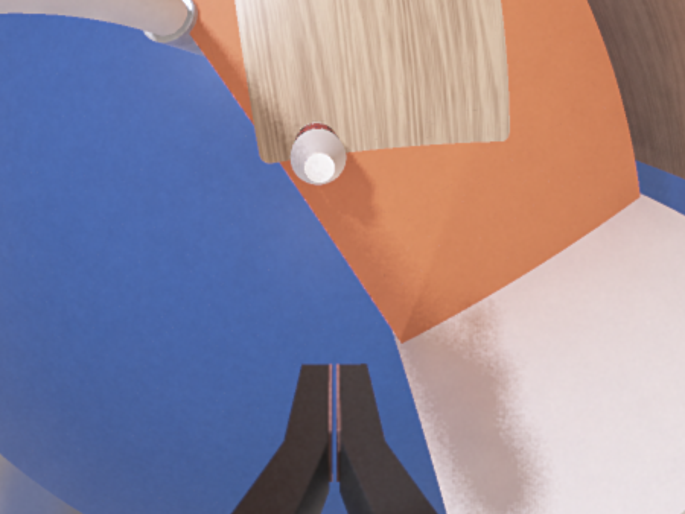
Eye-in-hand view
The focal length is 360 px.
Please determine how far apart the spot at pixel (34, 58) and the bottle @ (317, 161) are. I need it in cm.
150.2 cm.
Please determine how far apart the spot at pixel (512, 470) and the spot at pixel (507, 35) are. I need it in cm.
67.0 cm.
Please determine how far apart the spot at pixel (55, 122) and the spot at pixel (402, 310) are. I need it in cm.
145.4 cm.
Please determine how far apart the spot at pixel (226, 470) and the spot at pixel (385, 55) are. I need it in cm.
245.9 cm.
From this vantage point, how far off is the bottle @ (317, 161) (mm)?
350 mm.
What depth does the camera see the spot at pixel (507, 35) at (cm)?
47.9 cm.
